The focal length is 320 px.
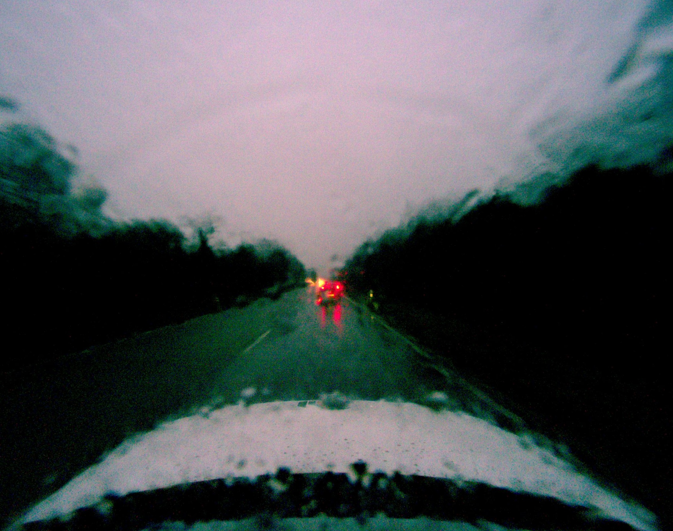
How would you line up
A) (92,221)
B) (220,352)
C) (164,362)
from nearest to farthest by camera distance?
1. (164,362)
2. (220,352)
3. (92,221)

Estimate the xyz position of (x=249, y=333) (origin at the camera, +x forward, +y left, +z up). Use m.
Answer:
(9.39, 2.63, -2.03)

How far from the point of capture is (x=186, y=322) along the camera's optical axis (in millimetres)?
12587

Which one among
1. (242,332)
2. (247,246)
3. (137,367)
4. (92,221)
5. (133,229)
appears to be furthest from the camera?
(247,246)

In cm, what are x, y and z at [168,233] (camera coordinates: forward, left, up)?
(2045, 1105, 207)

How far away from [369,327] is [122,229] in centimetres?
1510

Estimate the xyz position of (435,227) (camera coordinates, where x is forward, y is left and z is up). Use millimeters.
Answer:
(24078, -7298, 2718)

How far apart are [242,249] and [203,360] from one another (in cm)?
3732

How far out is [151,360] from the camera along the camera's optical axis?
6168mm

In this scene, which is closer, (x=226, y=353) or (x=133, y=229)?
(x=226, y=353)

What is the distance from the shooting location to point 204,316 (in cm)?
1446

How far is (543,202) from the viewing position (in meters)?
10.1

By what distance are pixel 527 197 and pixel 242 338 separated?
9664mm

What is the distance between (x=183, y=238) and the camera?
24.5 m

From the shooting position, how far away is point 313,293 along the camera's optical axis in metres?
23.7

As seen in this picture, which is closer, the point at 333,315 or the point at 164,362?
the point at 164,362

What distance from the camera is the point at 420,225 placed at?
942 inches

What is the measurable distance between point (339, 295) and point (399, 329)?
556 inches

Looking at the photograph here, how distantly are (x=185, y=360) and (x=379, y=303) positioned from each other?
13895mm

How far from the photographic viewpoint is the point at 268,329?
10001 mm

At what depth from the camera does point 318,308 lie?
23.7 meters

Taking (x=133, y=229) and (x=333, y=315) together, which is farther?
(x=333, y=315)

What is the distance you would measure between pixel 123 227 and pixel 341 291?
573 inches
